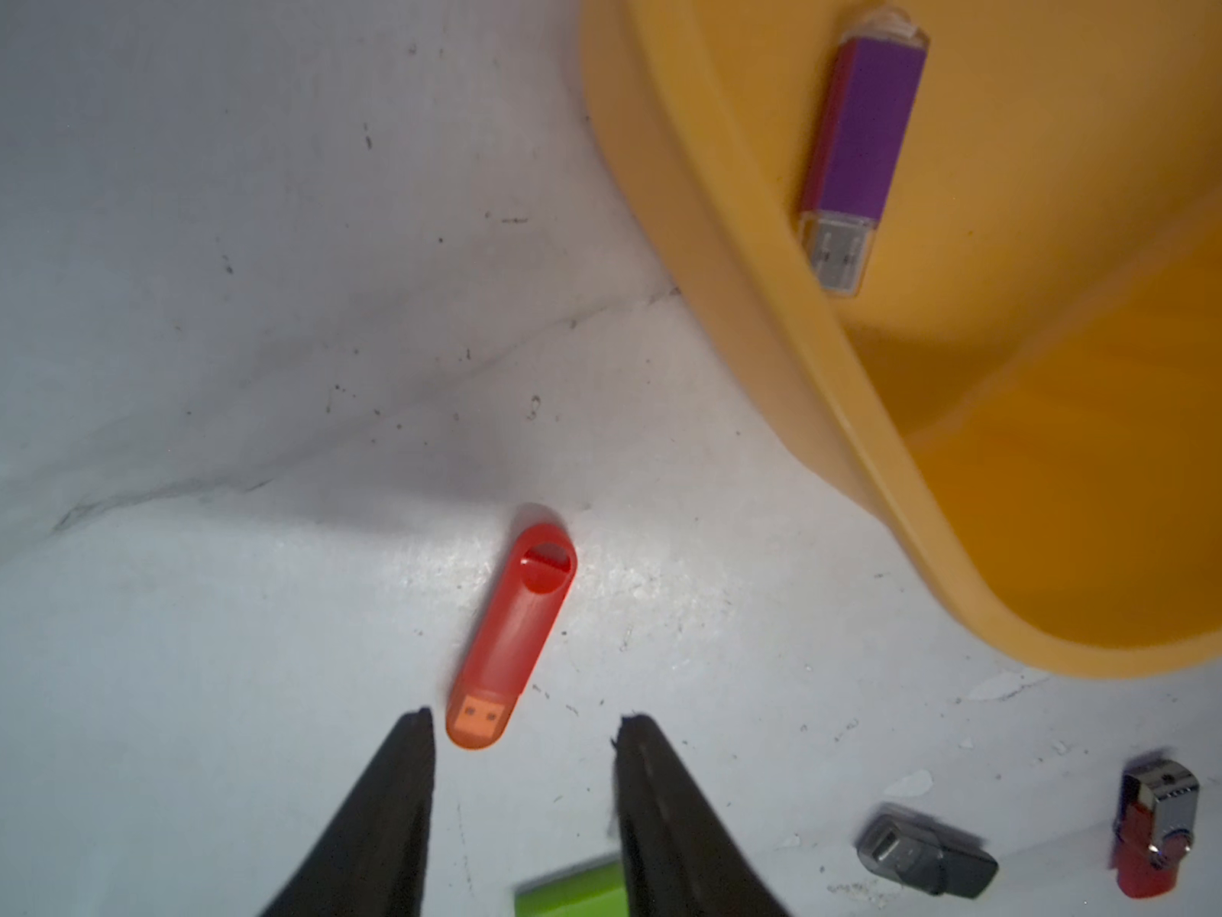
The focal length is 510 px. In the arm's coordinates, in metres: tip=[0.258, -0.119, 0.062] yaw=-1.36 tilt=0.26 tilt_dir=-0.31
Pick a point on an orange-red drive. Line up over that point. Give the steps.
Orange-red drive: pixel (513, 627)
Going straight down, the gripper lands at: (516, 623)
Offset right in the image: about 0.000 m
Offset up in the image: about -0.002 m
Image right, in the arm's axes = (cos(yaw), sin(yaw)) = (cos(-1.36), sin(-1.36)) = (0.209, -0.978)
Image up, in the arm's axes = (-sin(yaw), cos(yaw)) = (0.978, 0.209)
Move = offset right * image right + offset up * image up = 0.000 * (0.209, -0.978) + (-0.002) * (0.978, 0.209) = (-0.002, 0.000) m
Target = tip + move = (0.258, -0.119) + (-0.002, 0.000) = (0.256, -0.119) m
Length of the move = sqrt((-0.002)^2 + 0.000^2) = 0.002 m
Lined up before the move (within 0.02 m)? 0.002 < 0.02, so yes
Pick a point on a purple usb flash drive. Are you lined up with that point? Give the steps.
Purple usb flash drive: pixel (860, 135)
Going straight down, the gripper lands at: (516, 623)
Offset right in the image: about 0.072 m
Offset up in the image: about 0.105 m
Image right, in the arm's axes = (cos(yaw), sin(yaw)) = (cos(-1.36), sin(-1.36)) = (0.209, -0.978)
Image up, in the arm's axes = (-sin(yaw), cos(yaw)) = (0.978, 0.209)
Move = offset right * image right + offset up * image up = 0.072 * (0.209, -0.978) + 0.105 * (0.978, 0.209) = (0.118, -0.048) m
Target = tip + move = (0.258, -0.119) + (0.118, -0.048) = (0.376, -0.167) m
Length of the move = sqrt(0.118^2 + (-0.048)^2) = 0.127 m
Lined up (within 0.02 m)? 0.127 >= 0.02, so no
